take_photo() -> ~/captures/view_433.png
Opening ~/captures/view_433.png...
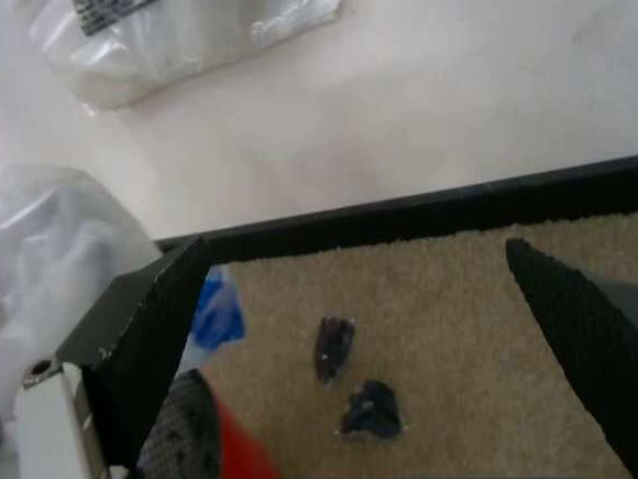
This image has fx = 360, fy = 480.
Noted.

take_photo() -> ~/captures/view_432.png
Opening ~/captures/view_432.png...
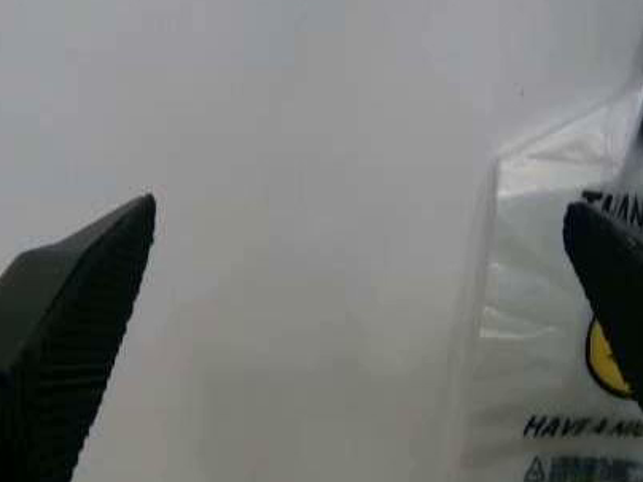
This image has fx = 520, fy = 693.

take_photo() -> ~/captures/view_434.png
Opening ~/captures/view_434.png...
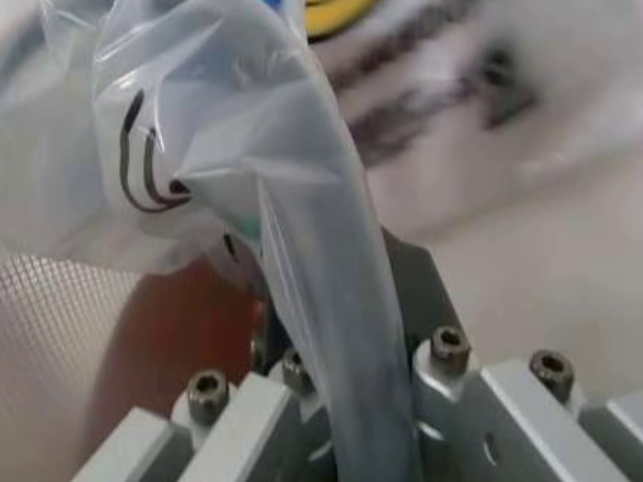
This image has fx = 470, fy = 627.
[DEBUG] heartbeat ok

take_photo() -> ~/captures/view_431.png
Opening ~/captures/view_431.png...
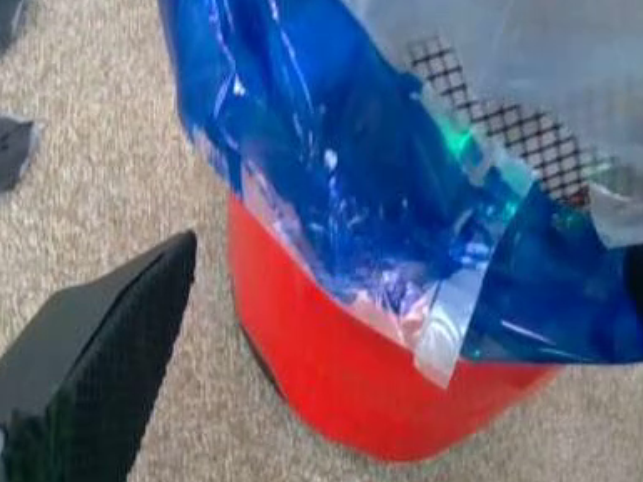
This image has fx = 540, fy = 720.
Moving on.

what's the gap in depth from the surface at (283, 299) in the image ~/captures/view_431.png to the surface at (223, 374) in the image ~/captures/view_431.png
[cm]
roughly 4.9 centimeters
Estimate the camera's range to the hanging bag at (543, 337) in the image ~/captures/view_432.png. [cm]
roughly 43.1 centimeters
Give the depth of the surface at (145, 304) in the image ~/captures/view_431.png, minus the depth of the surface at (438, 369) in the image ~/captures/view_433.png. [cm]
-24.1 centimeters
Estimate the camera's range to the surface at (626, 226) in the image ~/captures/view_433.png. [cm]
roughly 34.1 centimeters
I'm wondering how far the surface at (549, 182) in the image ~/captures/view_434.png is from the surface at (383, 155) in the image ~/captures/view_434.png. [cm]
roughly 12.1 centimeters
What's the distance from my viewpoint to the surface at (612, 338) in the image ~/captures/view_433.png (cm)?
roughly 7.8 centimeters
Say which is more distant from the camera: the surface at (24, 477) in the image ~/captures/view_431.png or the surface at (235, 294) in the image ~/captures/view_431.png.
the surface at (235, 294) in the image ~/captures/view_431.png
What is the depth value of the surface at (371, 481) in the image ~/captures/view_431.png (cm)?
roughly 28.2 centimeters
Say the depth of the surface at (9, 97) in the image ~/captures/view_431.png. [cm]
roughly 33.0 centimeters
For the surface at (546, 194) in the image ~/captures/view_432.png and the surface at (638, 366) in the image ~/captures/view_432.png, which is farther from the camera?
the surface at (546, 194) in the image ~/captures/view_432.png
